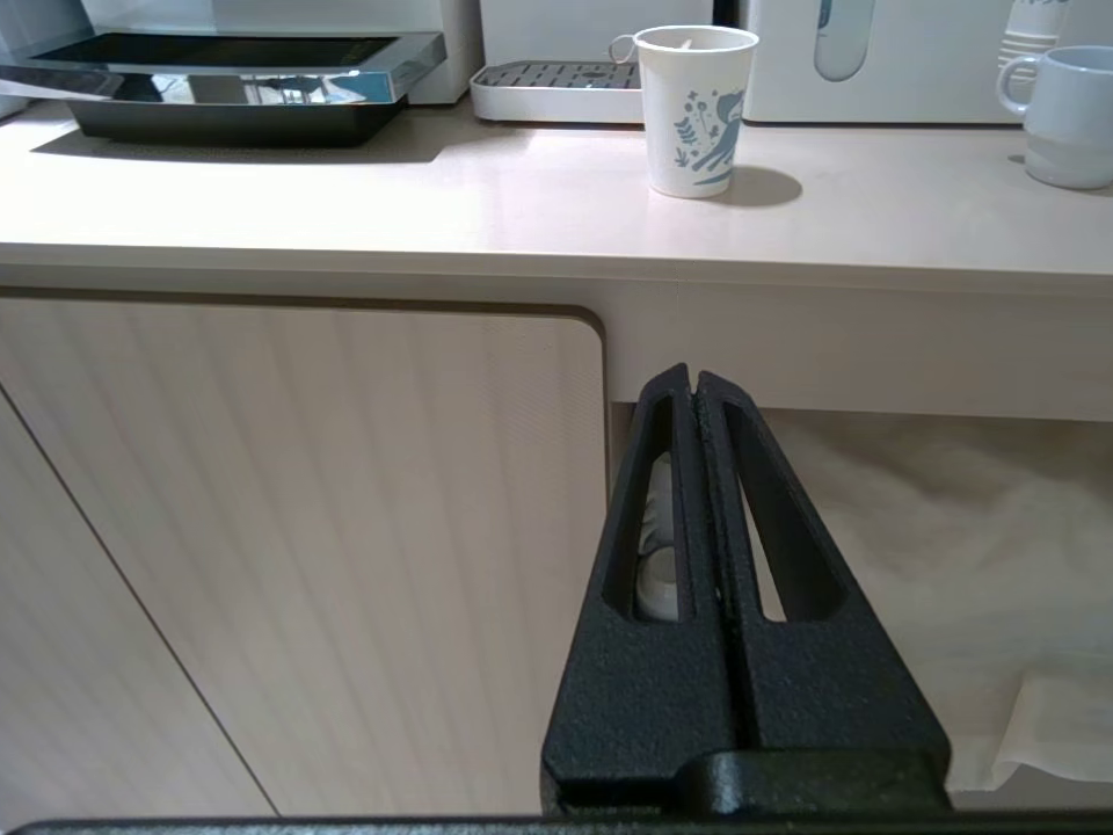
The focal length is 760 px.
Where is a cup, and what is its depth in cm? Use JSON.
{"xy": [1098, 94], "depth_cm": 45.7}
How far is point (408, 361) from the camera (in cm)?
46.1
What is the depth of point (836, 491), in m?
0.719
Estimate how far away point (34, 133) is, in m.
0.593
